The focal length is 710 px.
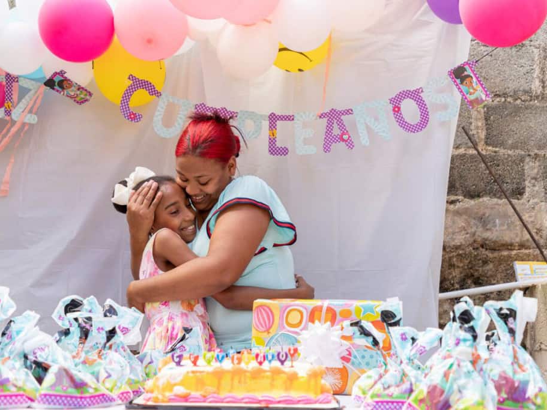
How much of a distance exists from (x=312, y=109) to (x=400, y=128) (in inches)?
12.0

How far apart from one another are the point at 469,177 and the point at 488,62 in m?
0.48

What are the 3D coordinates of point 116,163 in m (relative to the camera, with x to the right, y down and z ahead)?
(-0.56, -0.15, 2.55)

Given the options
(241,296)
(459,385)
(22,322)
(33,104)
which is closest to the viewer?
(459,385)

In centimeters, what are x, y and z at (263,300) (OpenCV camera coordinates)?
(-2, 22, 161)

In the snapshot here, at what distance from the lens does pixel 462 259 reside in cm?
284

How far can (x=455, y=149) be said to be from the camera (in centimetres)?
289

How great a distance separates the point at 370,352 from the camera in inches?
60.1

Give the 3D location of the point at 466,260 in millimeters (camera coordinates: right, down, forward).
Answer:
(768, 220, 2840)

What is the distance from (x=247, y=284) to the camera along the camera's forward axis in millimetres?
2072

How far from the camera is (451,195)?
9.42ft

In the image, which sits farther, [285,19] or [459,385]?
[285,19]

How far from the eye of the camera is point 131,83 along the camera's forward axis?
235 centimetres

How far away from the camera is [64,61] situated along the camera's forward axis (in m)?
2.32

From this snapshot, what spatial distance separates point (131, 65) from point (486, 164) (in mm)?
1292

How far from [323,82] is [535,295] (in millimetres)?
1041

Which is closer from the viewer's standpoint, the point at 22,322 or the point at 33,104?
the point at 22,322

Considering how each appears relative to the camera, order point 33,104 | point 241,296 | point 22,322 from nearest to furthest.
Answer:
point 22,322, point 241,296, point 33,104

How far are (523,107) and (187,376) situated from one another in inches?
81.9

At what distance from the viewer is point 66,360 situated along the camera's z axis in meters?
1.25

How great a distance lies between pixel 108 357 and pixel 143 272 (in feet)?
2.67

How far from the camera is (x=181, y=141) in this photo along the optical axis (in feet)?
7.15

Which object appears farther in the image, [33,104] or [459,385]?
[33,104]
